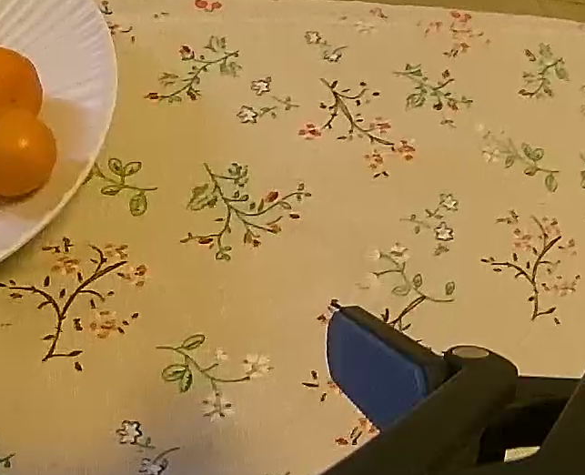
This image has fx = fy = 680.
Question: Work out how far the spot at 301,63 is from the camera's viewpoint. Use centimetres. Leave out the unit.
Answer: 33.0

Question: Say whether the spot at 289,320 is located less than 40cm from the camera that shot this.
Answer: yes

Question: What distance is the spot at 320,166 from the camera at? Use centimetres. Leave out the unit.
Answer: 29.9

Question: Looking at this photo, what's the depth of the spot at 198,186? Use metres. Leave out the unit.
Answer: 0.281

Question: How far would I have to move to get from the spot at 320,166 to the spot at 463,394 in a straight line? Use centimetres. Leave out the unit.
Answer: 21.8

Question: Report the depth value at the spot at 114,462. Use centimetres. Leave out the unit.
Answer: 22.0

